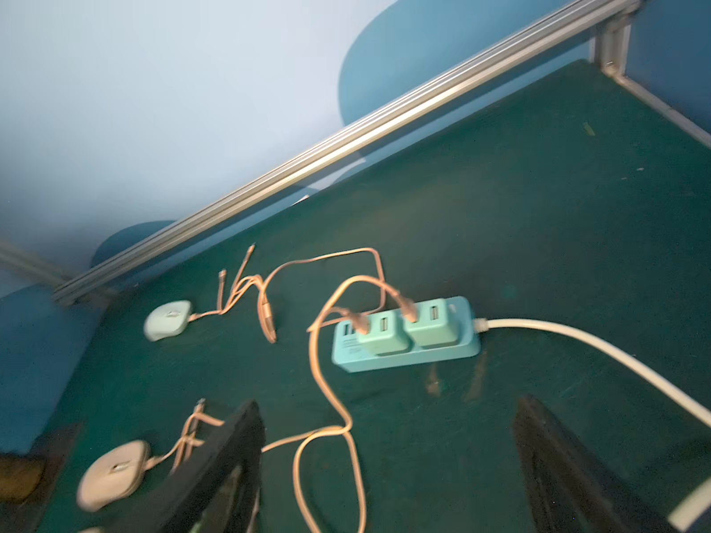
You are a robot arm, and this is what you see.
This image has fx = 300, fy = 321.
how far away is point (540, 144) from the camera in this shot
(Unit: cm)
The camera is 38.6 cm from point (540, 144).

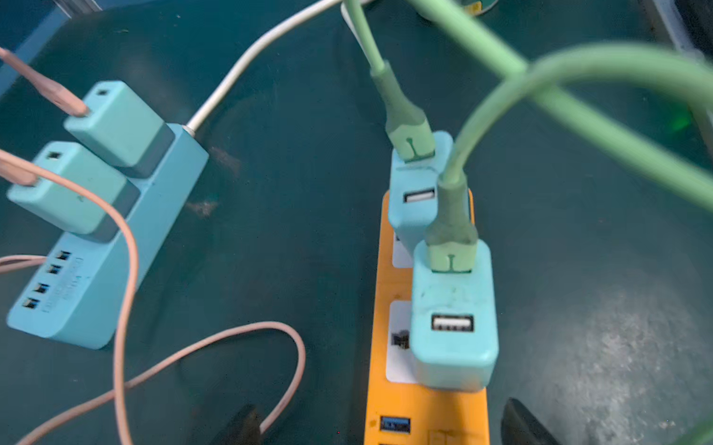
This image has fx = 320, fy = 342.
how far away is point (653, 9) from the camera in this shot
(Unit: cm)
The camera is 23.3 cm from point (653, 9).

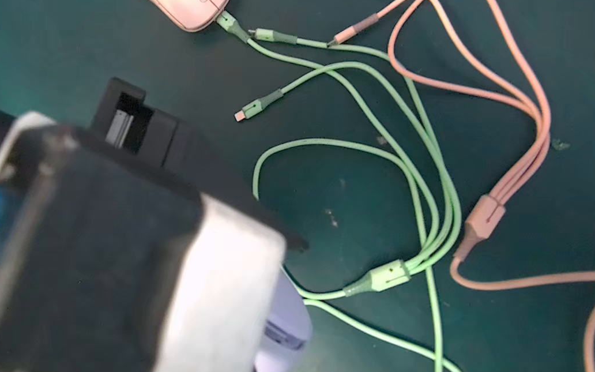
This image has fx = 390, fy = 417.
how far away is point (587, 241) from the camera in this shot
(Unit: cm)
The camera is 28.1 cm from point (587, 241).

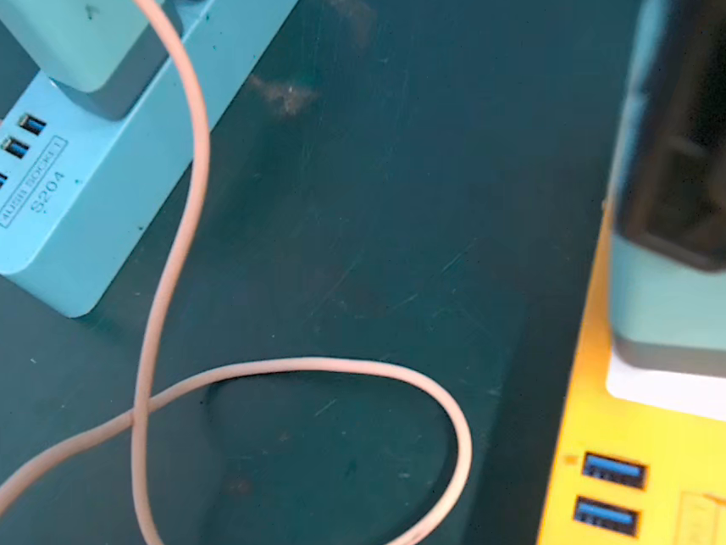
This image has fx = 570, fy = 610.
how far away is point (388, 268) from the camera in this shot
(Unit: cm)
The camera is 18.3 cm from point (388, 268).

